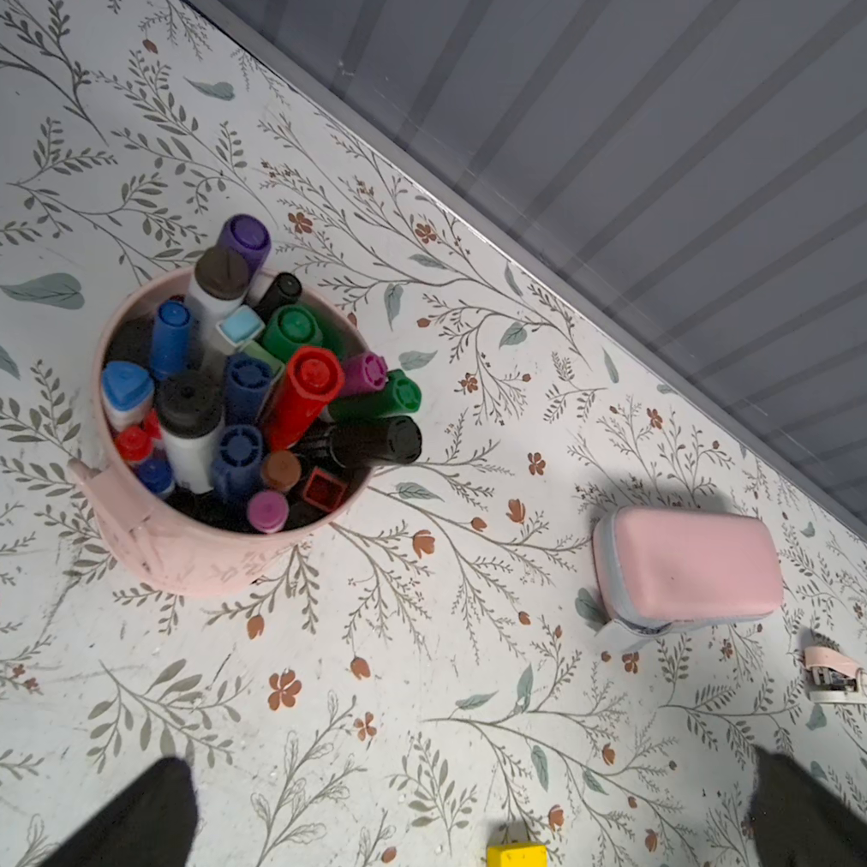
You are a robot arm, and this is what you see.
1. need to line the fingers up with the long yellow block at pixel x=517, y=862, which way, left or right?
right
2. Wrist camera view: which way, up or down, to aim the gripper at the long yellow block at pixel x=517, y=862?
down
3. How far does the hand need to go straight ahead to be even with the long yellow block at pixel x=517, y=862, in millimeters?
roughly 111 millimetres
